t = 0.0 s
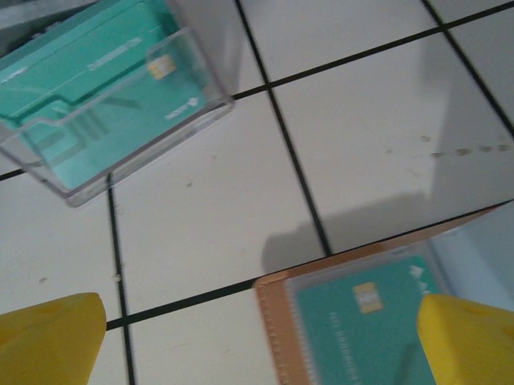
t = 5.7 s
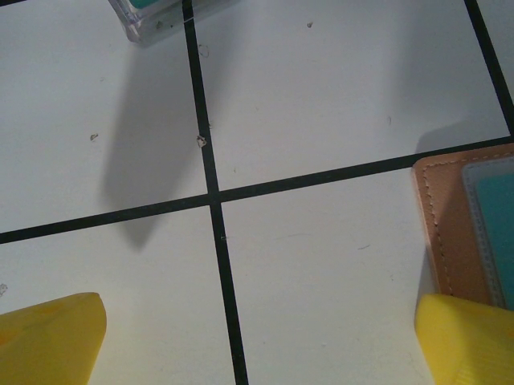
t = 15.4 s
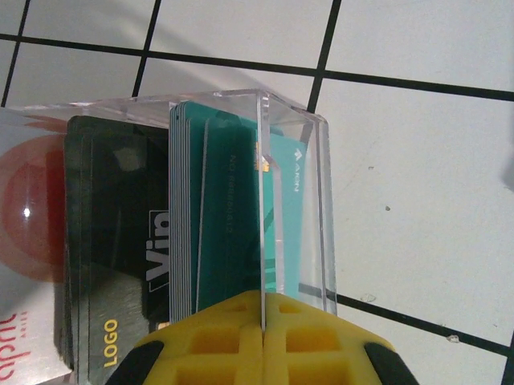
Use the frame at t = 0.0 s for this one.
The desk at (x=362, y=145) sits 15.7 cm from the camera.
